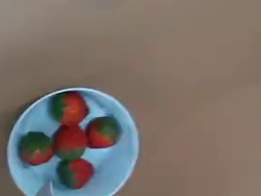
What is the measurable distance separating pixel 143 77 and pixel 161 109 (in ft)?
0.142

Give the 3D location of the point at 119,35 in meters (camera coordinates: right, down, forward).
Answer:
(-0.011, -0.061, 0.365)

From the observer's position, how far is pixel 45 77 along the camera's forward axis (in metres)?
0.347

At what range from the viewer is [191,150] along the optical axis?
1.388 ft

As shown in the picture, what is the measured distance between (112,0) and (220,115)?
18.2cm

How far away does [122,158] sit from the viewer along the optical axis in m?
0.354

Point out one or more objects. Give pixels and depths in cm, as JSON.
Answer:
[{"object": "blue bowl", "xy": [119, 174], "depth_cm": 35.0}]

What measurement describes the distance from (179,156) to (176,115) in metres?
0.050

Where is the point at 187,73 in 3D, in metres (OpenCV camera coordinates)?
(0.063, -0.027, 0.401)

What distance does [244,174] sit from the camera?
0.459m

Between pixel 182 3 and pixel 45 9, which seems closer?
pixel 45 9

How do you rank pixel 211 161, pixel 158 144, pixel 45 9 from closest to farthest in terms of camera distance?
pixel 45 9 < pixel 158 144 < pixel 211 161

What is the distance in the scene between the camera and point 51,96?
335 millimetres

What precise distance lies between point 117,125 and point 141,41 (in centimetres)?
9.1

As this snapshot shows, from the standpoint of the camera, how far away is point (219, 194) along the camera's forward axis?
45.1 centimetres

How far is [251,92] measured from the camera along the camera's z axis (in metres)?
0.436

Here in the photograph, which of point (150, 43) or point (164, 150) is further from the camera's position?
point (164, 150)

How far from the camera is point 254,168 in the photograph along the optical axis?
462mm
